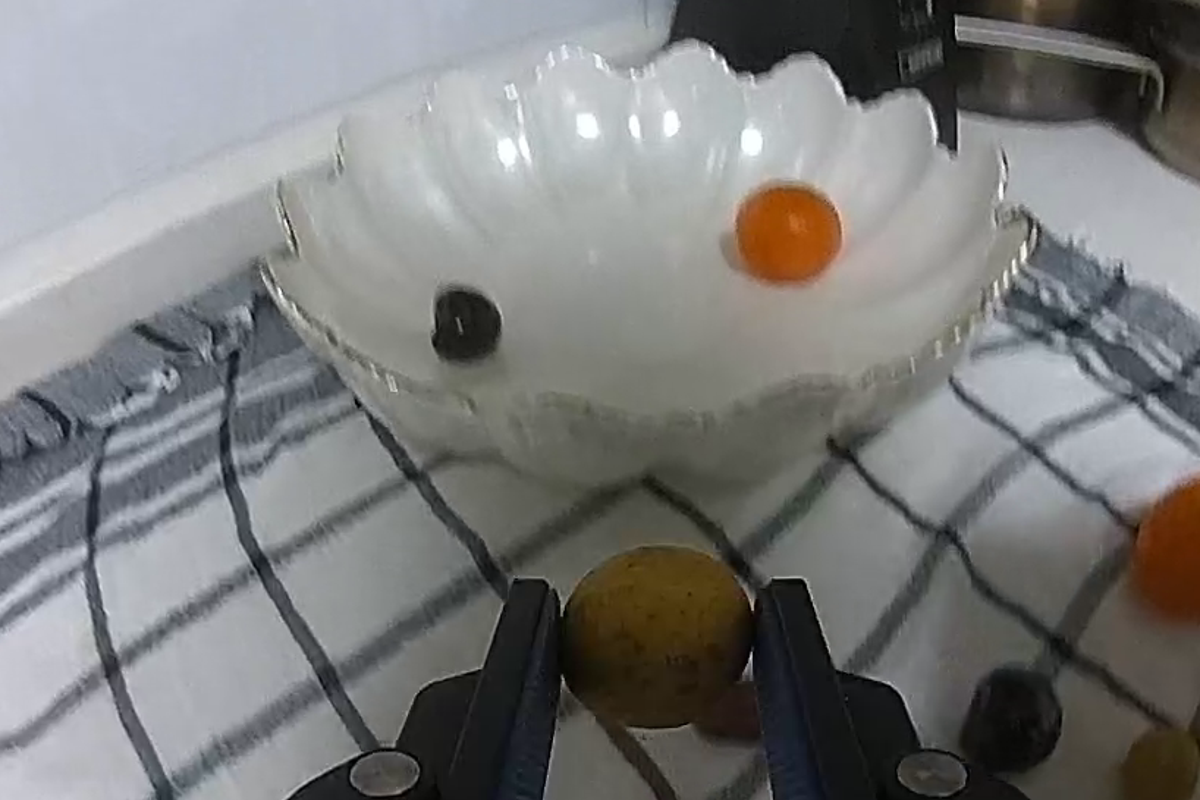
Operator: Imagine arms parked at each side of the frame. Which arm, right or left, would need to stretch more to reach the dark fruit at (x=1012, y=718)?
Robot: left
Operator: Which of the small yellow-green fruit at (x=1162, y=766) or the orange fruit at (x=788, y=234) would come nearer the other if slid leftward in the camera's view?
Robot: the small yellow-green fruit
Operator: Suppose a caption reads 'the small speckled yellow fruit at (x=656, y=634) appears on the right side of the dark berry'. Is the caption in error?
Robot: no
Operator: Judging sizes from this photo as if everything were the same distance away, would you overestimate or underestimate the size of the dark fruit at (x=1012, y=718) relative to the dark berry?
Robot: overestimate
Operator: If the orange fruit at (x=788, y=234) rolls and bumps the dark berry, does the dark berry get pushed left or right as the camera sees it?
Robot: left
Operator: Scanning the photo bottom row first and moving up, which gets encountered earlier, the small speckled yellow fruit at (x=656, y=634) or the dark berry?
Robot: the small speckled yellow fruit
